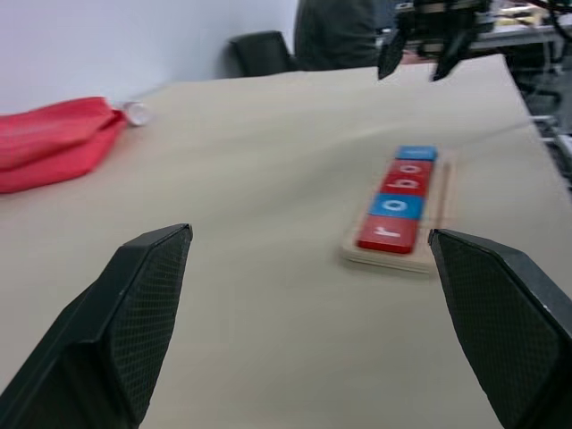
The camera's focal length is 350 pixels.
Q1. the depth at pixel x=427, y=35, in mm? Number only.
A1. 327

Q2. the depth at pixel x=431, y=50, in mm? Number only.
A2. 344

Q3. the depth at pixel x=108, y=128, in mm? Number only.
A3. 488

Q4. the depth at pixel x=128, y=292, in mm? Number only.
A4. 63

Q5. the depth at pixel x=145, y=332, in mm? Number only.
A5. 69

